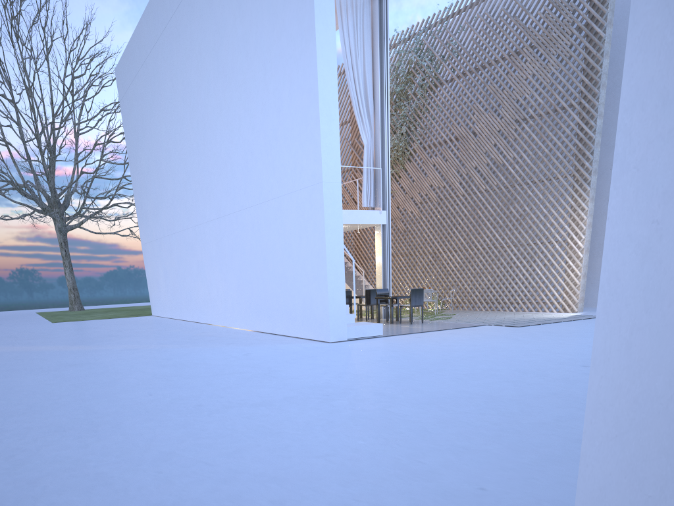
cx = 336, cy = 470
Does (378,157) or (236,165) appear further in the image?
(378,157)

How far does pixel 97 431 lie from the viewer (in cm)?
241

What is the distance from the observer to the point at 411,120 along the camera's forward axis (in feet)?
28.3

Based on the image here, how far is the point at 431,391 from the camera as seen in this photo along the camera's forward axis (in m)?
2.91

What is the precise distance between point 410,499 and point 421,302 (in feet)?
18.3

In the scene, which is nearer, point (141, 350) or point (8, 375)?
point (8, 375)

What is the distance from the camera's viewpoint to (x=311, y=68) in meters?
4.54

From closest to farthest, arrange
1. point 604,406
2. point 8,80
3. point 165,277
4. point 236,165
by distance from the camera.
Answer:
point 604,406, point 236,165, point 165,277, point 8,80

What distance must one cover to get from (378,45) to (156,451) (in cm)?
690

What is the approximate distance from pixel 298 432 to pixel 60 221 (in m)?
15.3

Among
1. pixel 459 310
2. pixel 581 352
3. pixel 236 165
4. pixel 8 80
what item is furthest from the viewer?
pixel 8 80

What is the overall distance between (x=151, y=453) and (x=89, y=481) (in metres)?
0.31

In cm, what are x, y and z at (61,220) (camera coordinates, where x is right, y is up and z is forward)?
(-722, 657, 1420)

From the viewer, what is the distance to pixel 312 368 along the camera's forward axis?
3.81 m

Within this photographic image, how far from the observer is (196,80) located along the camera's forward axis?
674 cm

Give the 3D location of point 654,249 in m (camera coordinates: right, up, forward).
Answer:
(0.35, 0.24, 0.59)

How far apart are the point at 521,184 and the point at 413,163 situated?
2179mm

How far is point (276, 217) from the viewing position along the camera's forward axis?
222 inches

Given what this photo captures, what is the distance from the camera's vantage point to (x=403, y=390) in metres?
2.95

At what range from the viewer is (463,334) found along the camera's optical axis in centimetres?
544

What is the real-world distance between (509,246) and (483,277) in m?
0.58

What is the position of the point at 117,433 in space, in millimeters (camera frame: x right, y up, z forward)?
(-953, 161, 2352)

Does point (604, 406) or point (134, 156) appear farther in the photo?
point (134, 156)
